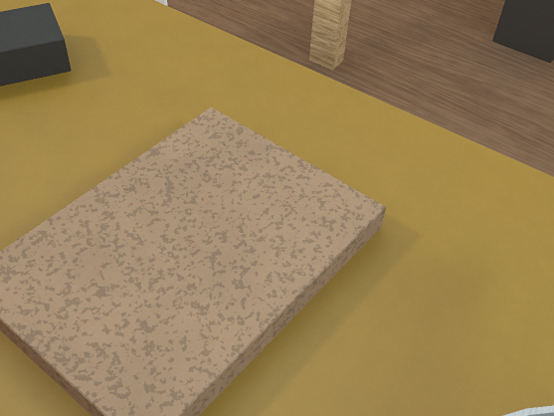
**Question:** Depth to the box seen at (3, 49), please.
1) 1744 millimetres 2) 565 millimetres 3) 322 millimetres 4) 993 millimetres
**Answer:** 2) 565 millimetres

**Question:** How far is the box seen at (3, 49) to pixel (42, 35)?
1) 71 millimetres 2) 36 millimetres 3) 140 millimetres 4) 278 millimetres
**Answer:** 2) 36 millimetres

**Question:** Is pixel (42, 35) less than 300 millimetres away from where the picture was taken?
1) Yes 2) No
**Answer:** 2) No

**Question:** How far off is pixel (60, 34) from whoever took this picture?
1) 1207 millimetres 2) 584 millimetres
**Answer:** 2) 584 millimetres

**Question:** Between pixel (460, 219) and pixel (490, 72), which is at greater depth?
1) pixel (490, 72) 2) pixel (460, 219)
**Answer:** 1) pixel (490, 72)

**Question:** Which lies at the greater depth: pixel (201, 231) or pixel (38, 45)?
1) pixel (38, 45) 2) pixel (201, 231)
**Answer:** 1) pixel (38, 45)

**Question:** If I'm looking through this camera, how far away is pixel (441, 199)?
1) 1098 millimetres 2) 514 millimetres
**Answer:** 2) 514 millimetres

**Question:** How far does pixel (490, 72) sit from pixel (38, 45)?
1) 584 millimetres 2) 1019 millimetres 3) 1777 millimetres
**Answer:** 3) 1777 millimetres

